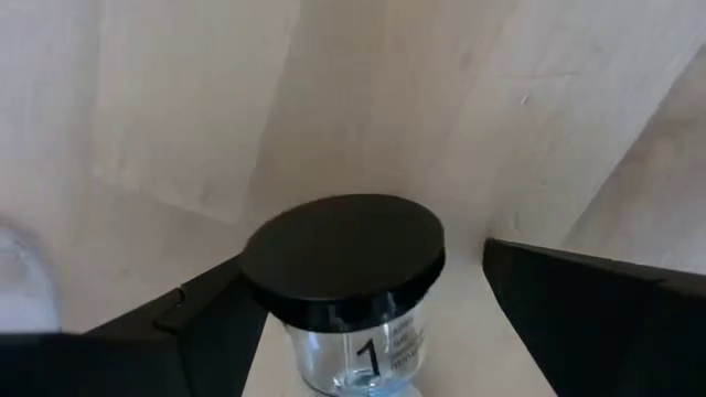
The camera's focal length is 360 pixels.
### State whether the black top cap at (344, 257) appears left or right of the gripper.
I'd say left.

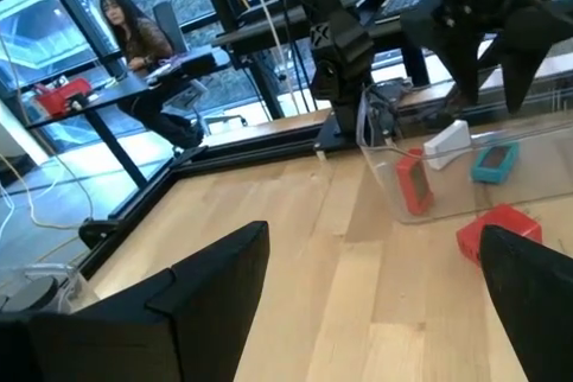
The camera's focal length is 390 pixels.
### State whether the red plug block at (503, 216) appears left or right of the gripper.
I'd say right.

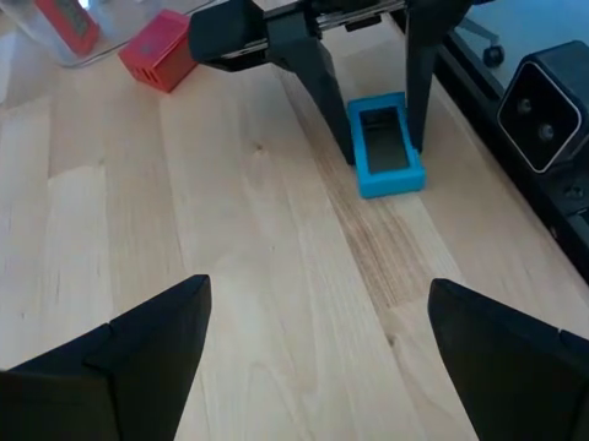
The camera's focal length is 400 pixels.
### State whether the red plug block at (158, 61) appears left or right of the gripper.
I'd say left.

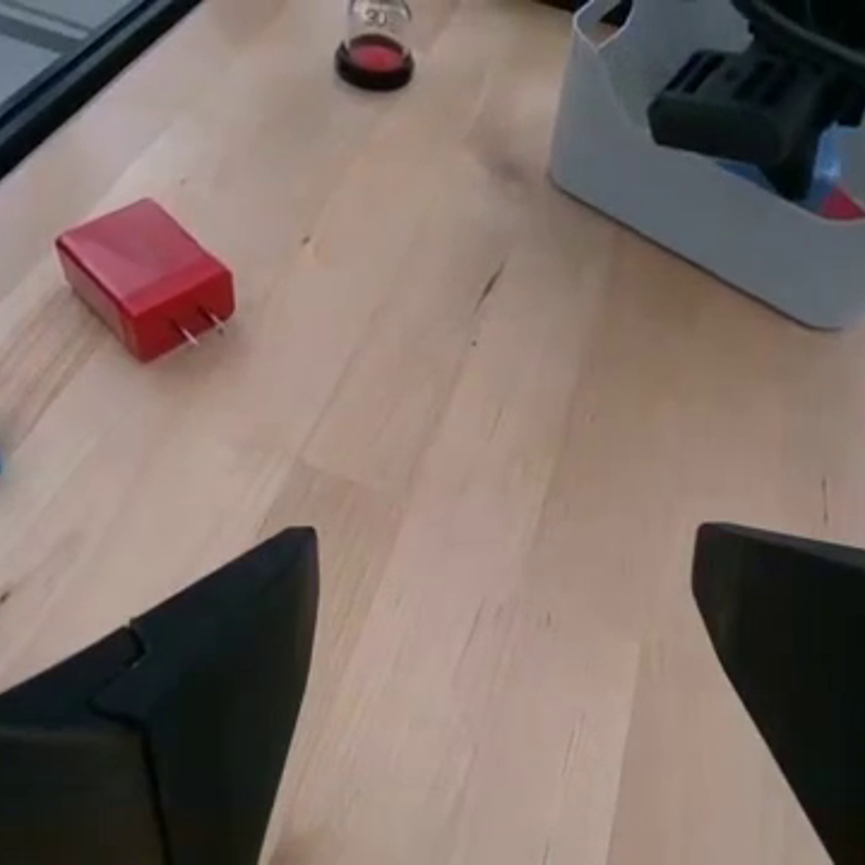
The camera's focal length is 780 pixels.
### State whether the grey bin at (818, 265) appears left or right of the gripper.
I'd say right.

